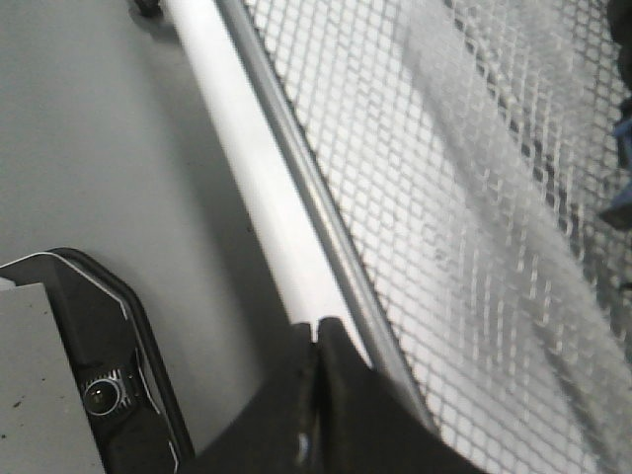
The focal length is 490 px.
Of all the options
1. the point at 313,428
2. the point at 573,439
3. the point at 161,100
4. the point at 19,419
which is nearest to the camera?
the point at 313,428

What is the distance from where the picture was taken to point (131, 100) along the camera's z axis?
1.008m

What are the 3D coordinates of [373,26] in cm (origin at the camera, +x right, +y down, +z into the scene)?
(2.9, -9.4, 23.1)

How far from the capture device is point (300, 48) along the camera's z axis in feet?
0.736

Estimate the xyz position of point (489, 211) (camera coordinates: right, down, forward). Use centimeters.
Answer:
(7.6, -0.6, 21.1)

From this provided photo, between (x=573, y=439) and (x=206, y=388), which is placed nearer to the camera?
(x=573, y=439)

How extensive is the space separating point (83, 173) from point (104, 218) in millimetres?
103

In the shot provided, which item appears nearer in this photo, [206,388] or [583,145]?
[583,145]

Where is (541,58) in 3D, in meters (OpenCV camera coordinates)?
(0.106, -0.077, 0.228)

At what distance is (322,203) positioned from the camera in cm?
20.5

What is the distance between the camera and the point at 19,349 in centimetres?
60.0

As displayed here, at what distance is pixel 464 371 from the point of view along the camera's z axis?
0.195m

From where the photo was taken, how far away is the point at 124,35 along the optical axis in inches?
40.94

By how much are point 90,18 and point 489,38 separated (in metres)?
1.042

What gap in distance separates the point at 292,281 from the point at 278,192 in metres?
0.039

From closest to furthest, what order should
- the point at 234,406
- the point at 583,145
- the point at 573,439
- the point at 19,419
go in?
the point at 573,439
the point at 583,145
the point at 19,419
the point at 234,406

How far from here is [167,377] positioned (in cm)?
83.8

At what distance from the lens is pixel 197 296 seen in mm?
924

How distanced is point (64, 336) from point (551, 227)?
2.304 ft

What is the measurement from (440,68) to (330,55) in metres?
0.052

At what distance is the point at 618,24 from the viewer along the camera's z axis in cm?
22.0

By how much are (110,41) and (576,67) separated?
1025 millimetres
